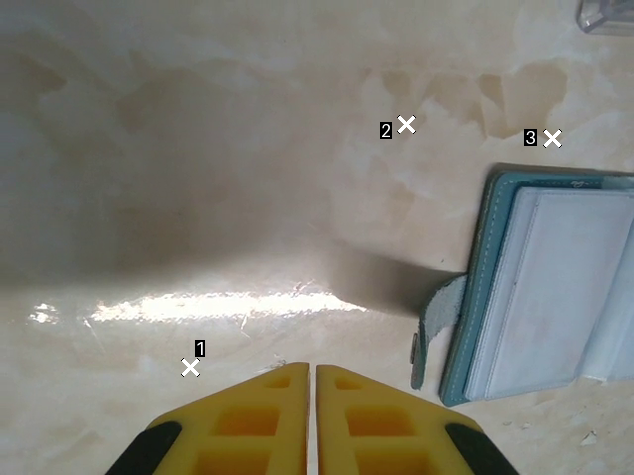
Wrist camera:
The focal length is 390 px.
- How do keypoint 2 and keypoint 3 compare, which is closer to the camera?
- Keypoint 2 is closer to the camera.
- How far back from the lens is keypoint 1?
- Keypoint 1 sits about 128 mm away.
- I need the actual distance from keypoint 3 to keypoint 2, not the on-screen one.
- I get 65 mm.
